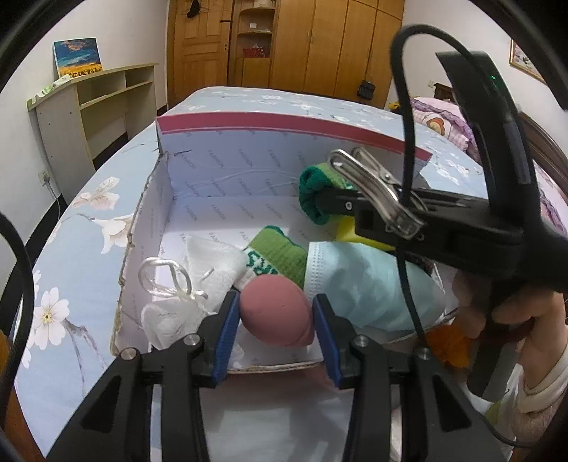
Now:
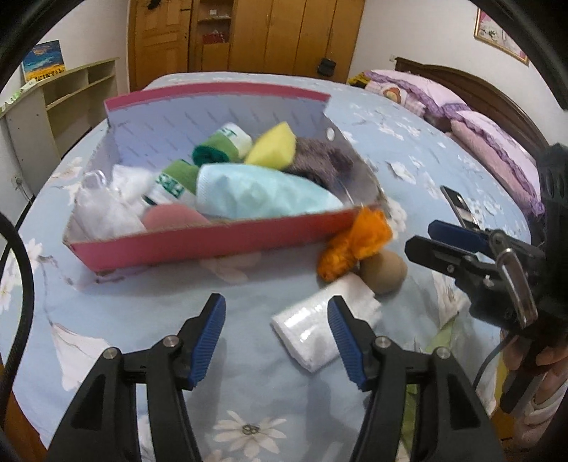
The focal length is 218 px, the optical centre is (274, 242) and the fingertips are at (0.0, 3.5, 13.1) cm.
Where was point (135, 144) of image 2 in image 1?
[196, 180]
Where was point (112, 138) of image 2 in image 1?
[164, 170]
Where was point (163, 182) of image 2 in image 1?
[255, 266]
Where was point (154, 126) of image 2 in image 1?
[224, 161]
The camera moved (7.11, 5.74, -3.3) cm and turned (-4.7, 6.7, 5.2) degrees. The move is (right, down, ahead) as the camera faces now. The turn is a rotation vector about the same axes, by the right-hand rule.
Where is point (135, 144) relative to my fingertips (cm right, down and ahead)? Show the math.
In image 1: (196, 180)
Lens distortion: too large to triangulate
Estimated depth ~ 21.1 cm
Right of the camera ~ -17.5 cm
Down from the camera ~ -12.4 cm
From the fingertips = (right, down, depth) - fingertips = (-17.5, -12.4, 21.1) - (0.0, 3.5, 13.1) = (-17.5, -15.9, 8.0) cm
Would closing now pinch that exact spot? no
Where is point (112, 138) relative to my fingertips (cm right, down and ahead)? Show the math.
In image 1: (164, 170)
Lens distortion: too large to triangulate
Estimated depth ~ 18.3 cm
Right of the camera ~ -19.4 cm
Down from the camera ~ -12.5 cm
From the fingertips = (right, down, depth) - fingertips = (-19.4, -12.5, 18.3) - (0.0, 3.5, 13.1) = (-19.4, -16.0, 5.2) cm
Would closing now pinch that exact spot? no
